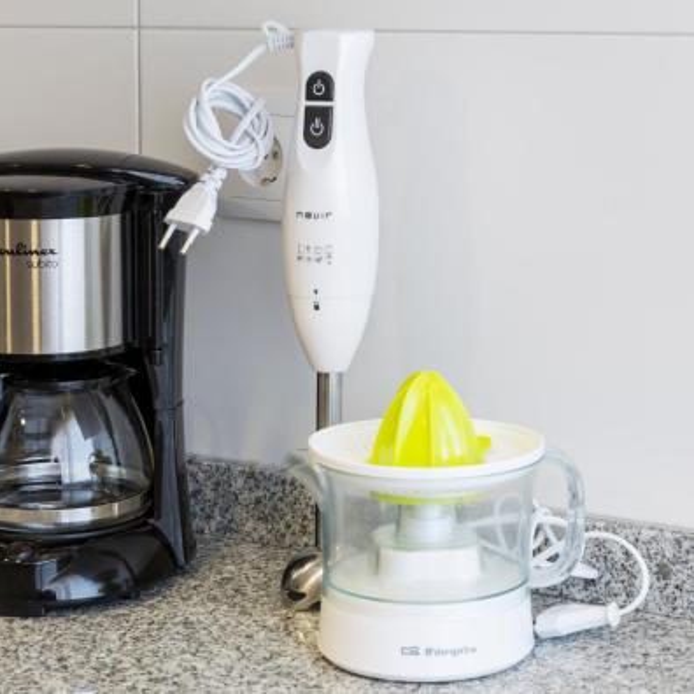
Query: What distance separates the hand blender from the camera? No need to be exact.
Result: 1.5 meters
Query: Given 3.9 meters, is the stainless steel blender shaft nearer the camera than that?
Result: yep
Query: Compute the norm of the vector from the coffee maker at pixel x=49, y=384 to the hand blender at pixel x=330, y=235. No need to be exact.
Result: 0.2 meters
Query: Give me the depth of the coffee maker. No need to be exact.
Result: 1.6 meters
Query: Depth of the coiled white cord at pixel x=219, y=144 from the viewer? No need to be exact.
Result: 1.5 meters
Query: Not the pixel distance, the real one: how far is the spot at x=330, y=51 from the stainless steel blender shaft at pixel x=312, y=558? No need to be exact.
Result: 0.3 meters
